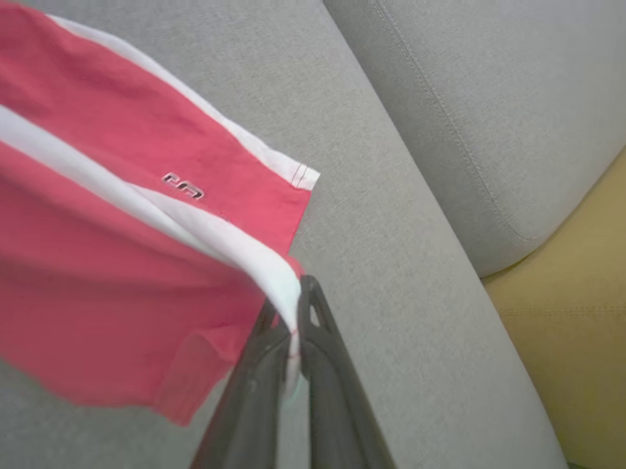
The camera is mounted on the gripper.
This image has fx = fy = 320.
Question: How far from the camera would you say the yellow cushion at <623, 312> is?
(1) 0.167 meters (2) 0.361 meters
Answer: 2

Question: how far past point <366, 103> is the grey back cushion at <526, 97>, depth-wise
(1) 0.090 meters (2) 0.167 meters
Answer: 2

Question: Distance from camera: which is greater, point <465, 34> or point <274, 167>?
(1) point <274, 167> (2) point <465, 34>
Answer: 2

